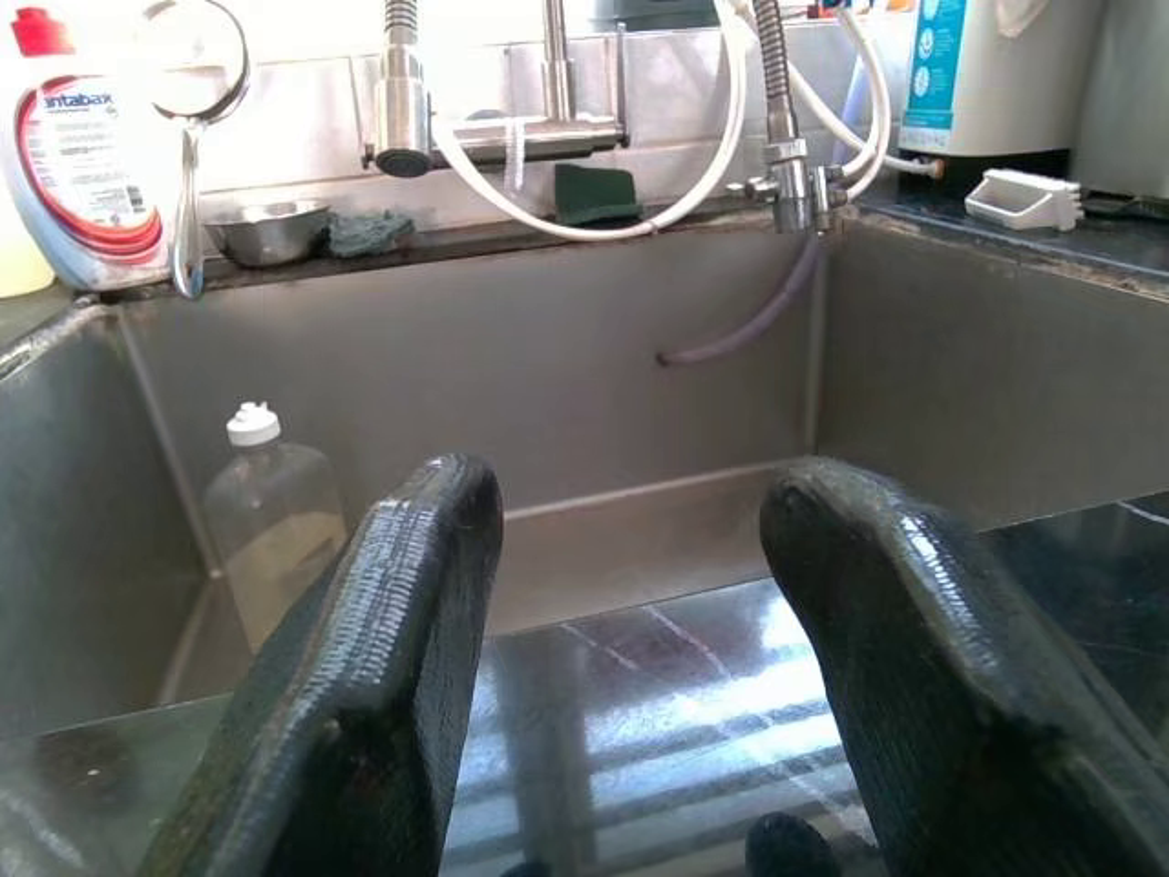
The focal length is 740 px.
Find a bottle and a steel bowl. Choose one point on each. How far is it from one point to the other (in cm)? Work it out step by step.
Bottle: at (269, 507), depth ≈ 44.5 cm
Steel bowl: at (282, 232), depth ≈ 48.5 cm
Difference in the image plane ≈ 17.6 cm
Depth difference = 48.5 − 44.5 = 4.0 cm
Distance = √(difference in the image plane² + depth difference²) = √(17.6² + 4.0²) = 18.0 cm
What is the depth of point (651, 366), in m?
0.58
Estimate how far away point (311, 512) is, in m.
0.46
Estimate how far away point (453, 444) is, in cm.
56.8
